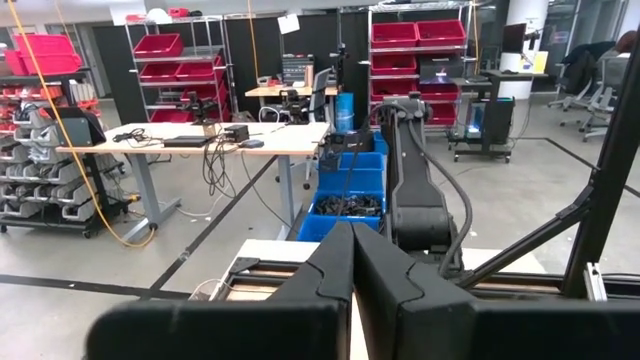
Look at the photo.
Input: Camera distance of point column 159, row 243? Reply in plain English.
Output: Point column 159, row 243 is at a depth of 8.0 ft.
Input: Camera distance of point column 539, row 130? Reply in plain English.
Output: Point column 539, row 130 is at a depth of 15.8 ft.
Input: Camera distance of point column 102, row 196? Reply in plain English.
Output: Point column 102, row 196 is at a depth of 8.6 ft.
